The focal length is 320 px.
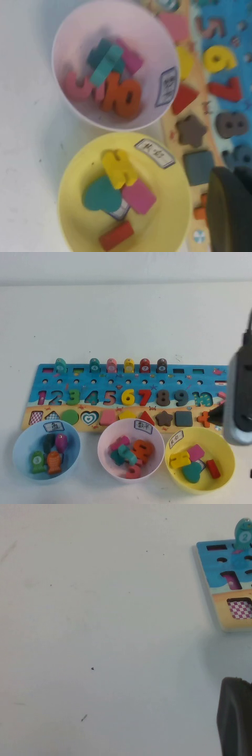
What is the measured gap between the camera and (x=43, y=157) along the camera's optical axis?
29.4 cm

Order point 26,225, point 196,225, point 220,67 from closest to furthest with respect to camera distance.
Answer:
1. point 26,225
2. point 196,225
3. point 220,67

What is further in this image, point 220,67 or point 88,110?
point 220,67

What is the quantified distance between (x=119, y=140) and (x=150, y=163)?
0.143ft

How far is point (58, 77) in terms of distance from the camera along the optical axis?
284 mm

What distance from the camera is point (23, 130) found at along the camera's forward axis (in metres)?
0.292

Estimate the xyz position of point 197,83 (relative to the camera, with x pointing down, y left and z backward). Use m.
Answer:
(-0.048, -0.081, -0.365)

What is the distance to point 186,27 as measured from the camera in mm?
375

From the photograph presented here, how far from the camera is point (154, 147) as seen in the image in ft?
0.973

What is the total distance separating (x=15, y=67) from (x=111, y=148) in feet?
0.396

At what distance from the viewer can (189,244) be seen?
1.080 ft

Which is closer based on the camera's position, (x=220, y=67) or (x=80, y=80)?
(x=80, y=80)

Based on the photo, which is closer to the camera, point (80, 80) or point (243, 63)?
point (80, 80)

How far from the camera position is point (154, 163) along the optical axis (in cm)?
31.3

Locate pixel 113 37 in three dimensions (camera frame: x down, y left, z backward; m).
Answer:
(-0.092, 0.013, -0.332)

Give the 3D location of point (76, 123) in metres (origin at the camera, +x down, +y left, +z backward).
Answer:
(-0.003, 0.049, -0.311)

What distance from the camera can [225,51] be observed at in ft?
1.239

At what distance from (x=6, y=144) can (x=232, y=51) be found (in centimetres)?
27.8

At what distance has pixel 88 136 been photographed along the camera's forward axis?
12.32 inches

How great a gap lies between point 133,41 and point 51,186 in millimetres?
170

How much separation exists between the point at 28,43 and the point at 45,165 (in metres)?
0.122

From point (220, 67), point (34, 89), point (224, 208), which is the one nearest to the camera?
point (224, 208)

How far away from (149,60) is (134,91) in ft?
0.124
